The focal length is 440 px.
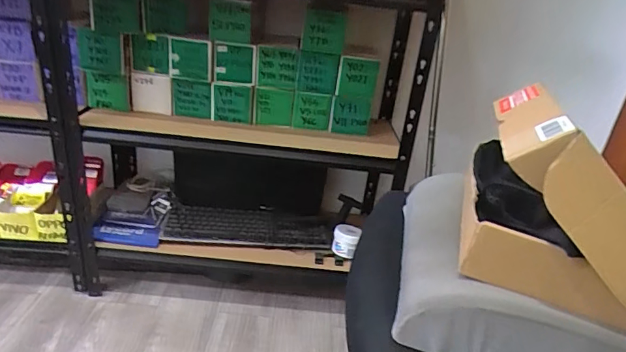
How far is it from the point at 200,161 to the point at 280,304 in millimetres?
456

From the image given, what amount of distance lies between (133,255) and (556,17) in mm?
1217

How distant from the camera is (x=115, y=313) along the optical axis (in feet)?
3.50

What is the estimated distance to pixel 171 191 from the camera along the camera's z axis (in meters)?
1.18

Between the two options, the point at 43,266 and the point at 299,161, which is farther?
the point at 43,266

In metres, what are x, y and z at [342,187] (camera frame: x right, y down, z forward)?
(0.073, 0.029, 1.102)

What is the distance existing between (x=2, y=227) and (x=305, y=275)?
702 mm

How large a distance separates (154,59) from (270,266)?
21.56 inches

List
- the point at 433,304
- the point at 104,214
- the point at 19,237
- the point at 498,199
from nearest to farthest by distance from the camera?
the point at 433,304 → the point at 498,199 → the point at 19,237 → the point at 104,214

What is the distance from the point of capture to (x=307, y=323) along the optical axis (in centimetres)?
112.7

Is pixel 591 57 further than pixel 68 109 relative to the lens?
Yes

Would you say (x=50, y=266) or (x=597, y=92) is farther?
(x=597, y=92)

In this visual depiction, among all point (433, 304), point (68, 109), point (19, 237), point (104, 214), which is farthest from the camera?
point (104, 214)

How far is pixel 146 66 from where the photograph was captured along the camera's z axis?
912mm

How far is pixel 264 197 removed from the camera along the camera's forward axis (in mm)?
1130

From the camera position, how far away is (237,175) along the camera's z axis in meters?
1.05

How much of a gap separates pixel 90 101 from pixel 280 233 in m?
0.55

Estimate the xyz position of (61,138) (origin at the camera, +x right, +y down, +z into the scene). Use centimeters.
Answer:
(-49.9, -7.4, 86.8)

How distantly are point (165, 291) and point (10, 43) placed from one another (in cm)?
69.3

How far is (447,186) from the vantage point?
70.6 centimetres

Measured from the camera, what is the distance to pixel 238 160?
0.98 metres

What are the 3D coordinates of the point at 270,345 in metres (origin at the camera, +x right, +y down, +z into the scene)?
(-0.100, 0.406, 1.044)

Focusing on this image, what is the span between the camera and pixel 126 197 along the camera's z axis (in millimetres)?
1177
